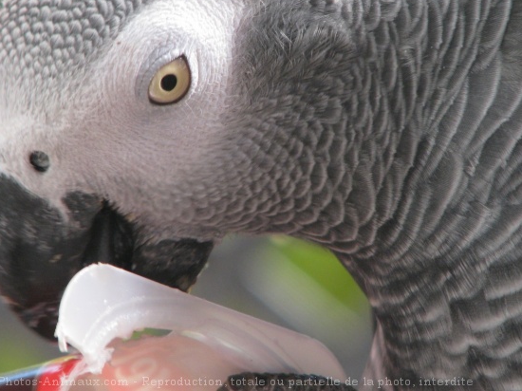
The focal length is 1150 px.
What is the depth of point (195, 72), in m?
0.225
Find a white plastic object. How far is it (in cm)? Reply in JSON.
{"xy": [190, 326], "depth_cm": 24.2}
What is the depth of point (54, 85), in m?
0.224
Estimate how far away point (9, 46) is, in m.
0.228
